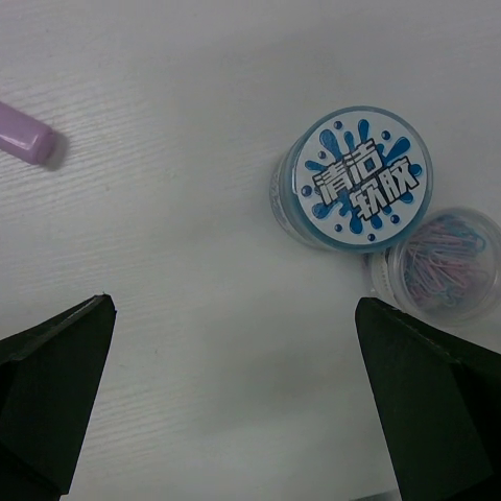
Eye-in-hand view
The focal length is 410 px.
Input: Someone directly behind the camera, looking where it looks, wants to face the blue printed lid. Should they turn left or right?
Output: Right
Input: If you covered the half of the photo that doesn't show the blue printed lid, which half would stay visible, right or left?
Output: Right
